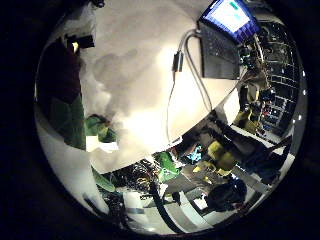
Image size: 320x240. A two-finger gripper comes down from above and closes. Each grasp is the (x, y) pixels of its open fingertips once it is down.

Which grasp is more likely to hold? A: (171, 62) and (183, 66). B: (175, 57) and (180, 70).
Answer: A

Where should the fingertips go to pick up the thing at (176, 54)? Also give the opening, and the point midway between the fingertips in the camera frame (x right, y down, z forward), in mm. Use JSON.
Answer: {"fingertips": [[172, 56], [184, 59]], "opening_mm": 45, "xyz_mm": [27, -132, 216]}

